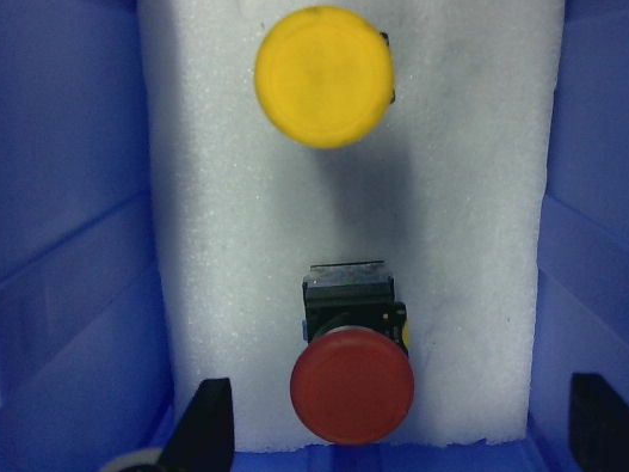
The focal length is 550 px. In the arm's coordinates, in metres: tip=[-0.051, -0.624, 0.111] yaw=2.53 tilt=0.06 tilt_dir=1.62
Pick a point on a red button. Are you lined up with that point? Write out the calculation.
Red button: pixel (352, 384)
Spot straight below the gripper: (394, 377)
Gap right in the image: about -0.012 m
Gap up in the image: about -0.001 m
Image right, in the arm's axes = (cos(yaw), sin(yaw)) = (cos(2.53), sin(2.53)) = (-0.819, 0.574)
Image up, in the arm's axes = (-sin(yaw), cos(yaw)) = (-0.574, -0.819)
Move = gap right * image right + gap up * image up = -0.012 * (-0.819, 0.574) + (-0.001) * (-0.574, -0.819) = (0.010, -0.006) m
New position = tip + move = (-0.051, -0.624) + (0.010, -0.006) = (-0.041, -0.630) m
Distance to move = sqrt(0.010^2 + (-0.006)^2) = 0.012 m
Lined up (within 0.02 m)? 0.012 < 0.02, so yes
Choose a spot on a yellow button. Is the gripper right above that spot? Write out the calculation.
Yellow button: pixel (322, 63)
Spot straight below the gripper: (394, 377)
Gap right in the image: about -0.019 m
Gap up in the image: about 0.093 m
Image right, in the arm's axes = (cos(yaw), sin(yaw)) = (cos(2.53), sin(2.53)) = (-0.819, 0.574)
Image up, in the arm's axes = (-sin(yaw), cos(yaw)) = (-0.574, -0.819)
Move = gap right * image right + gap up * image up = -0.019 * (-0.819, 0.574) + 0.093 * (-0.574, -0.819) = (-0.038, -0.087) m
New position = tip + move = (-0.051, -0.624) + (-0.038, -0.087) = (-0.089, -0.711) m
Distance to move = sqrt((-0.038)^2 + (-0.087)^2) = 0.095 m
Lined up (within 0.02 m)? 0.095 >= 0.02, so no
